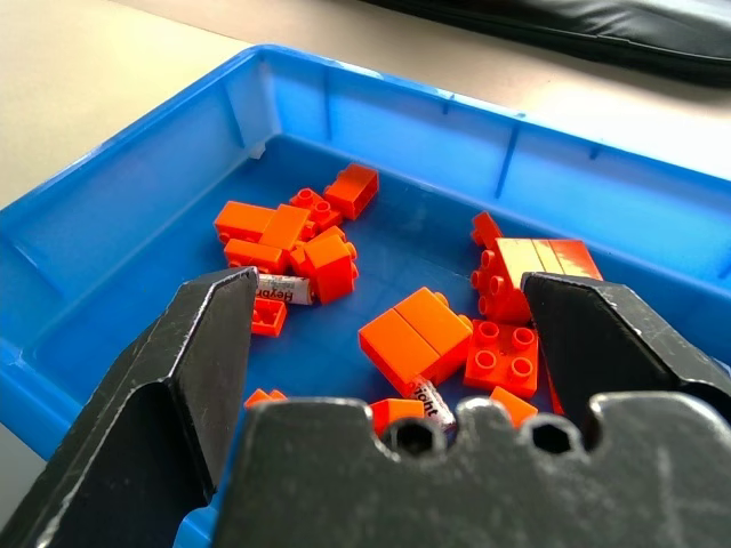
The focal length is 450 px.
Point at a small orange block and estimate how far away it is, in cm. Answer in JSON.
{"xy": [354, 188], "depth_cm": 25.8}
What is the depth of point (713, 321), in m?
0.215
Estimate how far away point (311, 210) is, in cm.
25.6
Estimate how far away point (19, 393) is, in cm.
14.9
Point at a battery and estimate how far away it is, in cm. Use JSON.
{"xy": [292, 290], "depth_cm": 22.0}
